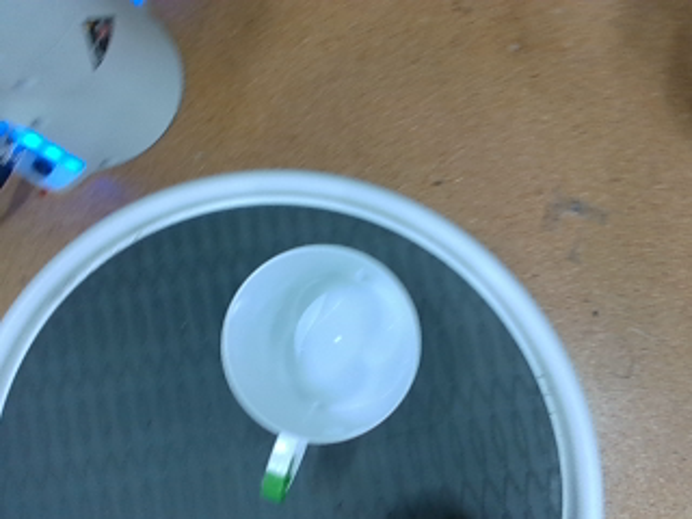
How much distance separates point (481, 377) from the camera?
0.32m

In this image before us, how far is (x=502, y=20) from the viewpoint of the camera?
0.53 metres

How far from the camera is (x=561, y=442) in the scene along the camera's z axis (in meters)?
0.31

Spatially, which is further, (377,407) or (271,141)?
(271,141)

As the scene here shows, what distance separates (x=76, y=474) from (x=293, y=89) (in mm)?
328

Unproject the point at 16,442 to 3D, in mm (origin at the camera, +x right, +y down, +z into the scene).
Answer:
(-165, 89, 324)

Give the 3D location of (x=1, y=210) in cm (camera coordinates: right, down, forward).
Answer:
(-27.9, -3.8, 52.3)

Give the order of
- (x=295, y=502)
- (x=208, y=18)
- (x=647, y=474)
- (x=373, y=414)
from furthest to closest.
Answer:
(x=208, y=18) > (x=647, y=474) > (x=295, y=502) > (x=373, y=414)

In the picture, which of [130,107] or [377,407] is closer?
[377,407]

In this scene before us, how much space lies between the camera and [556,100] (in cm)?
51.8

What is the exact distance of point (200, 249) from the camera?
33.4cm

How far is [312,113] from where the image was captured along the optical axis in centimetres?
52.5

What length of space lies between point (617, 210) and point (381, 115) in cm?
19.4

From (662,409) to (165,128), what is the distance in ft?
1.41

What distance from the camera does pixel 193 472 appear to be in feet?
1.05

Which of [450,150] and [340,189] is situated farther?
[450,150]

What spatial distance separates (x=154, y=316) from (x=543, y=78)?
0.35 m

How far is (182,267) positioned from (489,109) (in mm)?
293

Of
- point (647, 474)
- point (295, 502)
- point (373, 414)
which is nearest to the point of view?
point (373, 414)

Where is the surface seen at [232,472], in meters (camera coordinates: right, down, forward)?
(-0.059, 0.102, 0.318)

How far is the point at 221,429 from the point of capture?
1.056ft

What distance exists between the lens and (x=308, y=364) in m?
0.31

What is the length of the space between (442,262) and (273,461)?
129 mm
